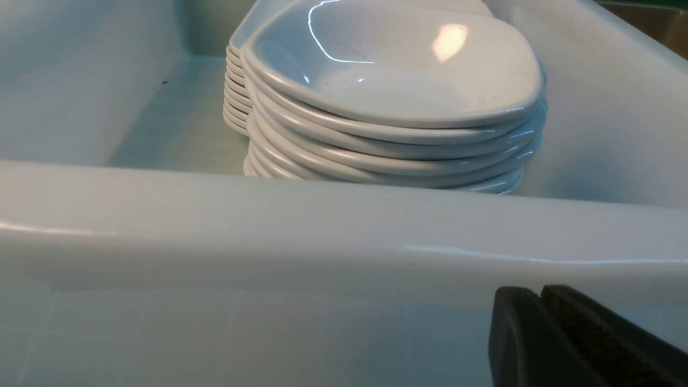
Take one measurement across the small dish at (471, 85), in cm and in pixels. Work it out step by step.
Physical size ≈ 12.3 cm
Opposite edges: (245, 44), (542, 85)
Apparent size = √((542 − 245)² + (85 − 44)²) = 300 px
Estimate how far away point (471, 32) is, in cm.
24.4
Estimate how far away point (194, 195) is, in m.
0.14
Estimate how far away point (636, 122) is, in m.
0.27
